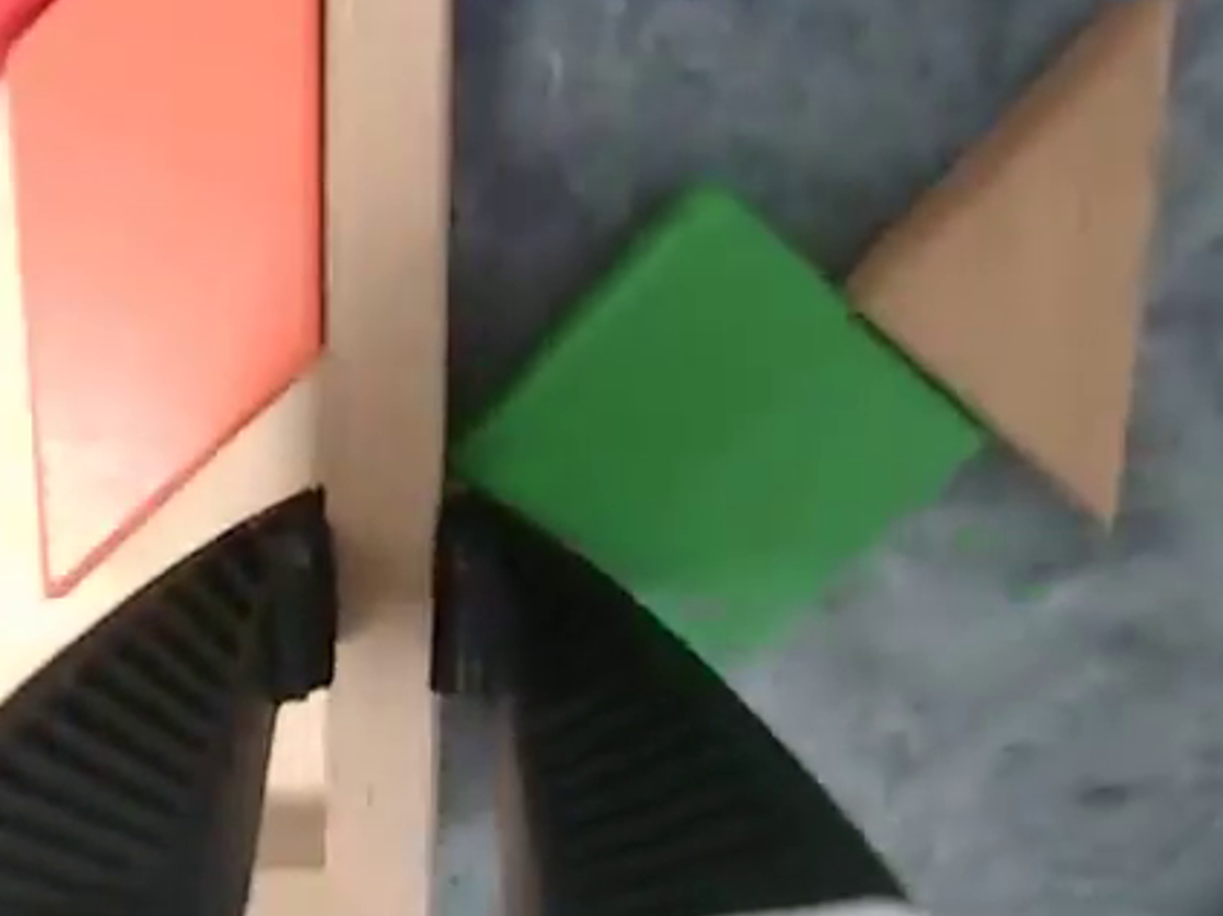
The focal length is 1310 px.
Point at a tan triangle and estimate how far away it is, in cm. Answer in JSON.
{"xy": [1004, 284], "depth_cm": 11.8}
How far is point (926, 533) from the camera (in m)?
0.132
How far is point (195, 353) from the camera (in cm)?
12.4
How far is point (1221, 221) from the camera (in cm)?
12.2
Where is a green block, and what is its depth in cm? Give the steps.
Position in the image: (715, 429)
Endpoints: (576, 315), (842, 564)
Apparent size = sqrt((842 - 576)**2 + (564 - 315)**2) = 364 px
Physical size ~ 3.7 cm
Distance from the camera = focal length * physical size / apparent size = 1310 * 3.7 / 364 = 13.3 cm
